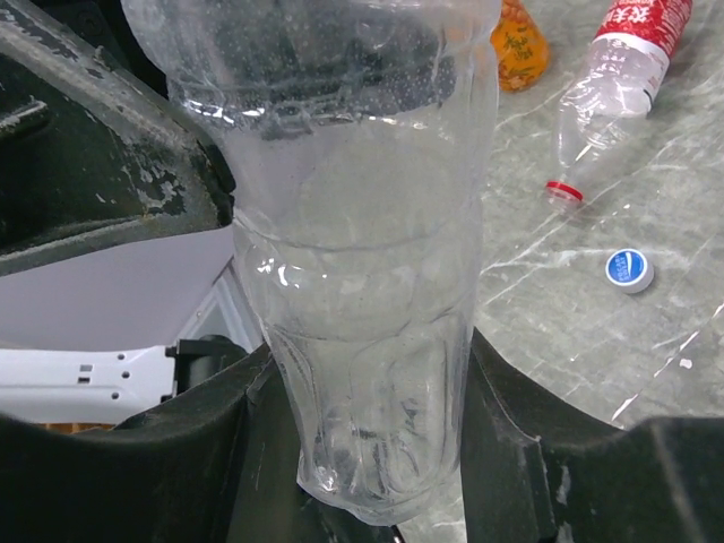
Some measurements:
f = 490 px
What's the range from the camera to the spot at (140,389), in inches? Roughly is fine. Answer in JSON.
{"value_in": 17}
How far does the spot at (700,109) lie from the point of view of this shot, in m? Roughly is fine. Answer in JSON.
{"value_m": 0.35}
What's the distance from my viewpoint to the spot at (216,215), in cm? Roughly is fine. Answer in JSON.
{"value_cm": 7}
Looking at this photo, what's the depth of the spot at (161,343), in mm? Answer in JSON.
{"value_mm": 790}
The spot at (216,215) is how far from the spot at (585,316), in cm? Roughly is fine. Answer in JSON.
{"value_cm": 35}
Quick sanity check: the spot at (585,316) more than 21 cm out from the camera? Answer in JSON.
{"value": true}
